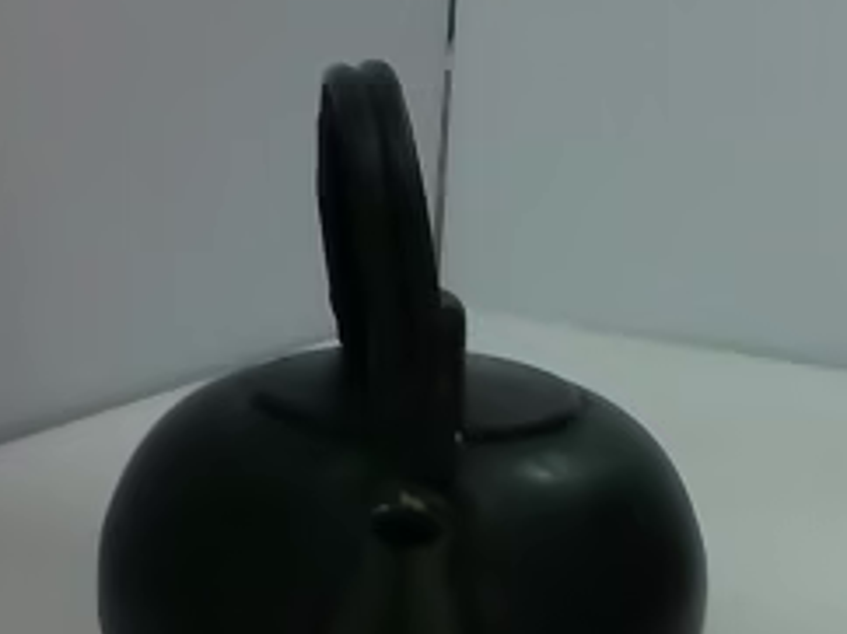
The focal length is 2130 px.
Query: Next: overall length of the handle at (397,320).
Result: around 8.4 cm
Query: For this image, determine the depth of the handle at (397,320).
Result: around 40.6 cm
